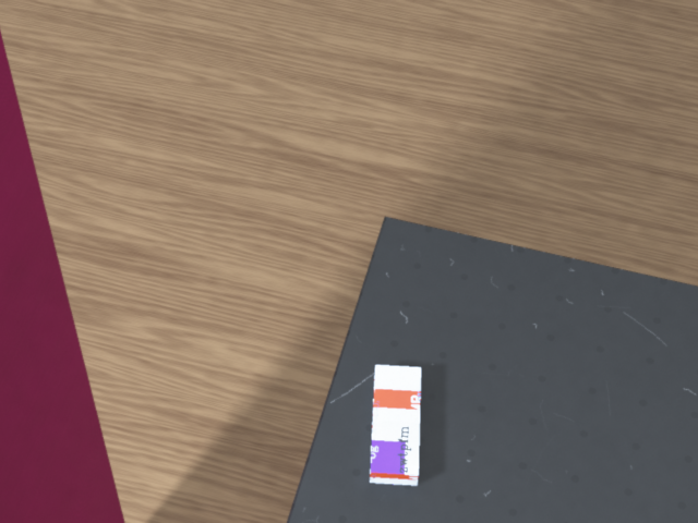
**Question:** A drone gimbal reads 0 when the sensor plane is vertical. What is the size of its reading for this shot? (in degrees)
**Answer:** 54

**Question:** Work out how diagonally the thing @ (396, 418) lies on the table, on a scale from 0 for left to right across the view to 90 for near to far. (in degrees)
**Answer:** 87

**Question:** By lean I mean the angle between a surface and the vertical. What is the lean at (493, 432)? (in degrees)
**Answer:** 90

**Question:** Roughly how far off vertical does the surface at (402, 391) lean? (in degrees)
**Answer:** 90

